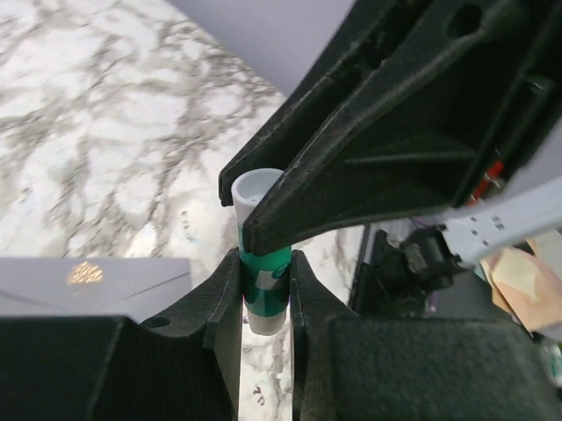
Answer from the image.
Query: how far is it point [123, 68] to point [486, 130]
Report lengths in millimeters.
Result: 536 millimeters
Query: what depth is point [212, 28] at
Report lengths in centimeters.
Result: 67.1 centimeters
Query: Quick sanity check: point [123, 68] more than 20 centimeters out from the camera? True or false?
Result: True
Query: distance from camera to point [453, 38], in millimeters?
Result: 87 millimeters
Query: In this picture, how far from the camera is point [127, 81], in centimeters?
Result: 50.1 centimeters
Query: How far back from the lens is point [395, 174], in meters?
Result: 0.122 meters
